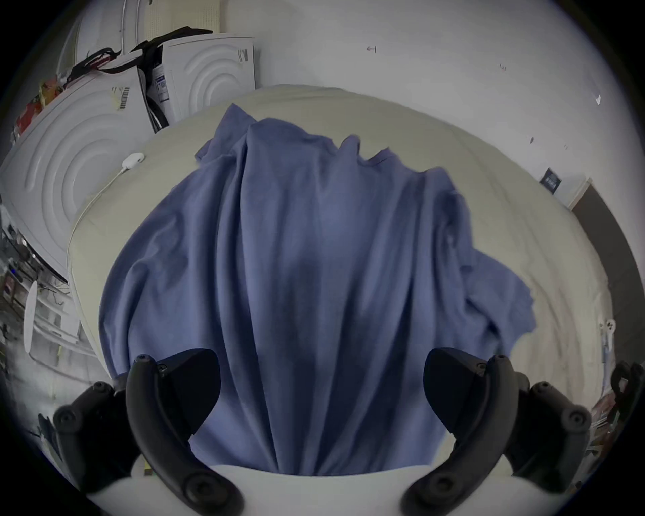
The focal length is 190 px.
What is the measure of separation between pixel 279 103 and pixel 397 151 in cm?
33.5

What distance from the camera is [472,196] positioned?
7.45 inches

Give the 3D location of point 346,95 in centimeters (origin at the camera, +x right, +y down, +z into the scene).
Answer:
(7.1, -48.2, 42.5)

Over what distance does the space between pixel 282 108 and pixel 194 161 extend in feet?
0.799

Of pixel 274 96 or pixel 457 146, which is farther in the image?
pixel 274 96

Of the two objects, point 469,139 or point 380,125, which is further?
point 469,139

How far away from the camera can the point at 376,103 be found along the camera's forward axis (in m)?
0.389

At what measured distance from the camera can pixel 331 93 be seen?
1.420 feet

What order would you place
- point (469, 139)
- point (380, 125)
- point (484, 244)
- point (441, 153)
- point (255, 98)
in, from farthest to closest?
1. point (255, 98)
2. point (469, 139)
3. point (380, 125)
4. point (441, 153)
5. point (484, 244)

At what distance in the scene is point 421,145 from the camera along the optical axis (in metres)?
0.250

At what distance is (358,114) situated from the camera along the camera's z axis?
1.020 feet

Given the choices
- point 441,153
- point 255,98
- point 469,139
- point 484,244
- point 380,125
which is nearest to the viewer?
point 484,244

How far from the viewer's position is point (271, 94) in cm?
42.6

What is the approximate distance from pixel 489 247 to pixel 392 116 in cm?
35.1

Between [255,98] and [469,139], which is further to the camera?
[255,98]

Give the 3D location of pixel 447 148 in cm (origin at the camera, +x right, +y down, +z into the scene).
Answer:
(22.7, -19.9, 25.9)

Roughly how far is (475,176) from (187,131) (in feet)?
1.849

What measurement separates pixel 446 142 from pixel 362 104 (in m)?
0.228

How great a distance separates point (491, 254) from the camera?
14.6 centimetres

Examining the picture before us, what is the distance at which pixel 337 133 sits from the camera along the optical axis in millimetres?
249

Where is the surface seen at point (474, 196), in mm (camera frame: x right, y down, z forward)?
(198, -82, 190)

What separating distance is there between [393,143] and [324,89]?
17.72 inches

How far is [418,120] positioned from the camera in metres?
0.337
